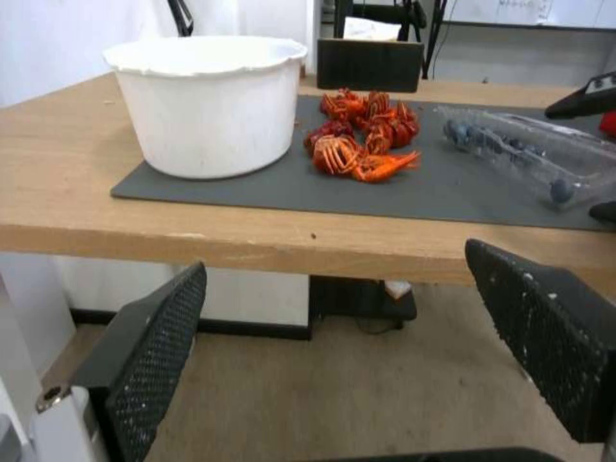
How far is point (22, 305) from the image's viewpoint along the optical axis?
3.430ft

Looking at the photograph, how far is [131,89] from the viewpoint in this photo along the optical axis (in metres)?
0.318

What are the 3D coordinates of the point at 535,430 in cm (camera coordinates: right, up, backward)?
(74.4, -48.7, -99.6)

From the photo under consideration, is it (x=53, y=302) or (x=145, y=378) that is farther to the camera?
(x=53, y=302)

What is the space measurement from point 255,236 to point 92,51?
82.6 centimetres

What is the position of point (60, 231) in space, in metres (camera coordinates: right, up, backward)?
(-0.237, 0.000, -0.299)

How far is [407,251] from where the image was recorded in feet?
0.898

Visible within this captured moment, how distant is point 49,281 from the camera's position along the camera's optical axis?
1.161 m

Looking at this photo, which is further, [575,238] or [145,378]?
[575,238]

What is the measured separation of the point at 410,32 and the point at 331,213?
6.504 ft

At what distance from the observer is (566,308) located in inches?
3.13

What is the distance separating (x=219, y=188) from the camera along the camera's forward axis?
1.125 feet

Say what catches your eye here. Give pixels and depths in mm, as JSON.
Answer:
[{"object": "container", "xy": [533, 154], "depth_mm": 374}]

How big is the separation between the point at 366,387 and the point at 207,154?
0.948m

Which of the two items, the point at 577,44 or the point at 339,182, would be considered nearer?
the point at 339,182

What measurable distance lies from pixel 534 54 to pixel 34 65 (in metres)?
3.363

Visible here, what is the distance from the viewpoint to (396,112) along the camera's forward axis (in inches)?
18.57

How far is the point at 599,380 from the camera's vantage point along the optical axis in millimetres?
69
